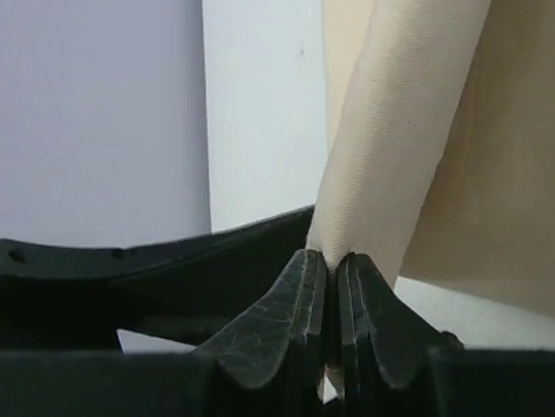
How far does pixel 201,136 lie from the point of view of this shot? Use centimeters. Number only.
81.0
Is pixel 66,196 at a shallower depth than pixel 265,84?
no
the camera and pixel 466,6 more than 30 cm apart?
no
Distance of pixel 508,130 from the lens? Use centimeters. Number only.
28.1
